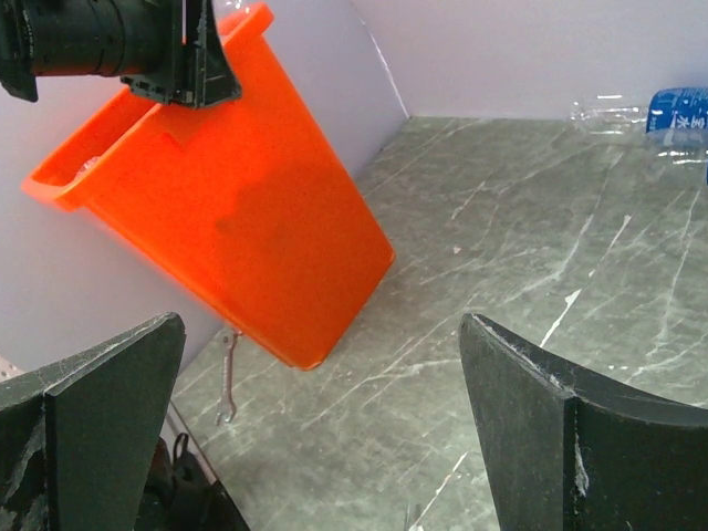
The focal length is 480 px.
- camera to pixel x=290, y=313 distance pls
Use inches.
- 23.8 in
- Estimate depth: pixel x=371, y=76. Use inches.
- 36.8 in
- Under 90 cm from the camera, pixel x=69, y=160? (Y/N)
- Y
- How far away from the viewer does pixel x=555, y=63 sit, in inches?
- 26.6 in
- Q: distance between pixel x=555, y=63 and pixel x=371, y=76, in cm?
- 37.0 cm
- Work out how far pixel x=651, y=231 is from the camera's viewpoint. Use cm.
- 53.0 cm
